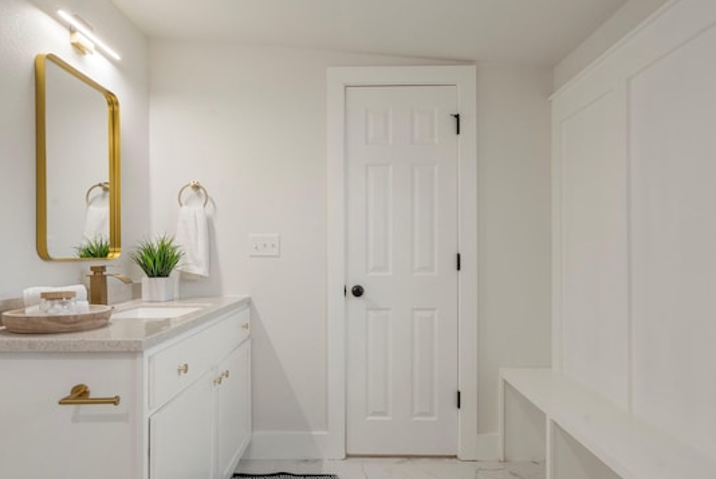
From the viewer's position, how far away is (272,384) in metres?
2.58

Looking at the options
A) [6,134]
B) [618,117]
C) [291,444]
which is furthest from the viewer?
[291,444]

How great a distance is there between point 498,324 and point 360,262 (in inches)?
32.3

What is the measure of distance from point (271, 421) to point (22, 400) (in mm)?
1489

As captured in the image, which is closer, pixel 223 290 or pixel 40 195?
pixel 40 195

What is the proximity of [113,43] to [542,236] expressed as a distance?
2345 millimetres

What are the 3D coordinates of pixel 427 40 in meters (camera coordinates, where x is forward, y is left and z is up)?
(2.42, -0.34, 0.99)

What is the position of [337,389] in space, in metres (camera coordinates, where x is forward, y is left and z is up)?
(2.58, 0.11, -0.82)

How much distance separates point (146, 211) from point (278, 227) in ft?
2.33

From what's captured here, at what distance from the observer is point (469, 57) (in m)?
2.57

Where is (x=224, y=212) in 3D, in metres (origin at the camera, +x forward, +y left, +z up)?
(2.60, 0.73, 0.15)

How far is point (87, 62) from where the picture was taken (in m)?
2.00

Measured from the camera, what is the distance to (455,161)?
2.61m

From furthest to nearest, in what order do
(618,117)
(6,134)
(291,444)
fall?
(291,444)
(618,117)
(6,134)

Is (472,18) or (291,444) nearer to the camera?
(472,18)

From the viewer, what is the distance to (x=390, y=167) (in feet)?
8.58

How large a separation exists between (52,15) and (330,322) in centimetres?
181

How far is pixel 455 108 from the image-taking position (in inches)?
103

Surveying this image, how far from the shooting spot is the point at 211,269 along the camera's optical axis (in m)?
2.59

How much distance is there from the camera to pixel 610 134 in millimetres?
1994

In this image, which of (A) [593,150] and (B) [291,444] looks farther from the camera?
(B) [291,444]

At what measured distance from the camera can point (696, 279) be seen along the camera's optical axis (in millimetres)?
1487

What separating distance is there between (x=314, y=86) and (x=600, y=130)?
1.43m
